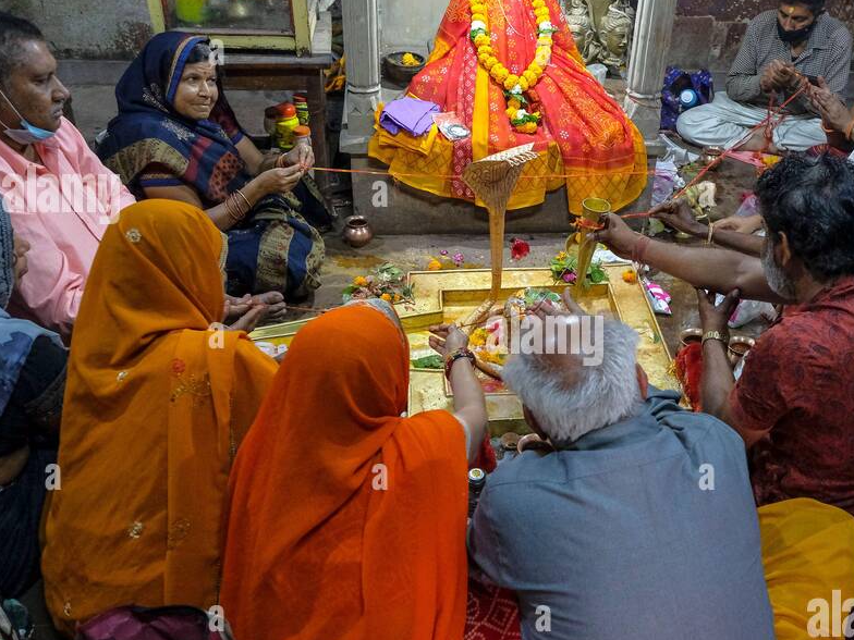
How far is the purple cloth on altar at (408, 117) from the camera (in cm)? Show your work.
Opposite edges: (378, 113), (434, 120)
Physical size ≈ 33.9 cm
Apparent size = sqrt((434 - 378)^2 + (120 - 113)^2) = 56 px
Focal length ≈ 810 px
Distance from the camera = focal length * physical size / apparent size = 810 * 33.9 / 56 = 490.3 cm
